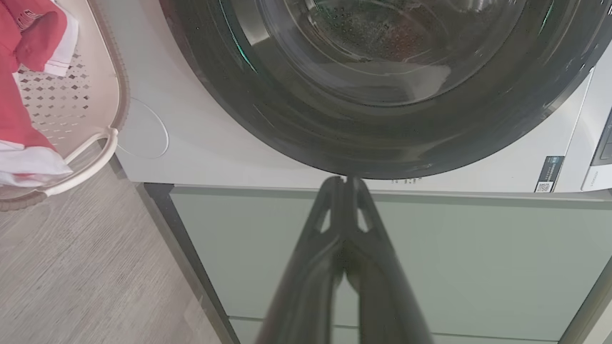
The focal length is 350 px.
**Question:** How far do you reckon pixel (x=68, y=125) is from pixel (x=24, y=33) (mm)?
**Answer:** 111 mm

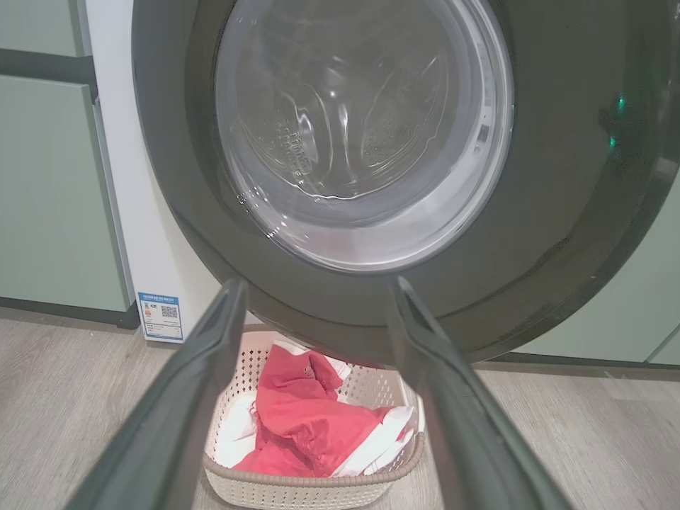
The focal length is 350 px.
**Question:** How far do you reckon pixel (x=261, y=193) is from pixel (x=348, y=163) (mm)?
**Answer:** 132 mm

